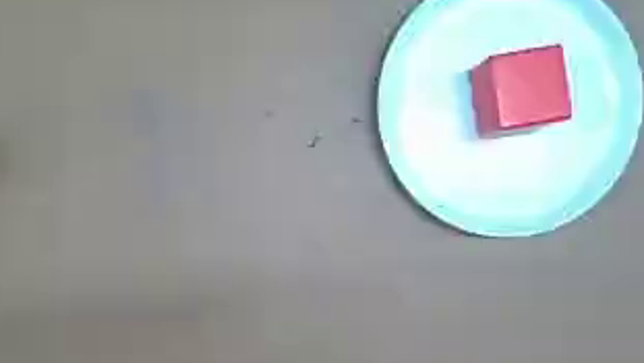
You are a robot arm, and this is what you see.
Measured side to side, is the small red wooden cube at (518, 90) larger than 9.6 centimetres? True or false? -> False.
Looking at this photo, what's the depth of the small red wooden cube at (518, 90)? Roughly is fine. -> 52 centimetres.
